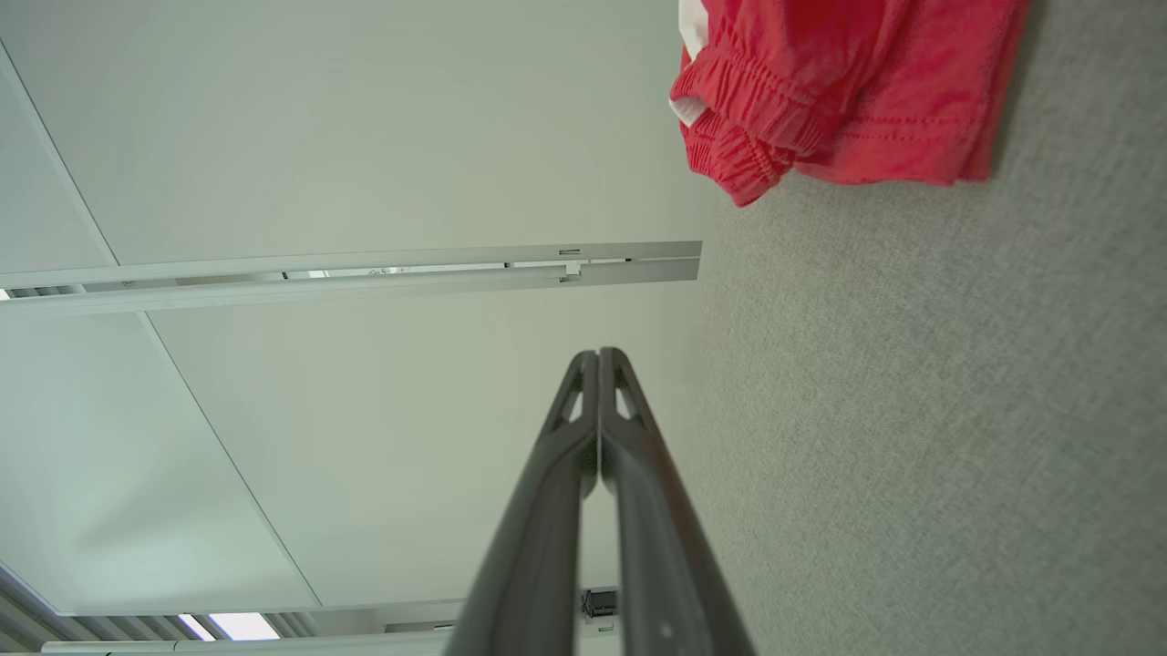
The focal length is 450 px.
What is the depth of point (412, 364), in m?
0.879
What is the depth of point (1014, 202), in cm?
12.2
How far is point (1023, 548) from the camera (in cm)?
12.5
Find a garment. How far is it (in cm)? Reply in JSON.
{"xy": [844, 89], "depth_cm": 13.6}
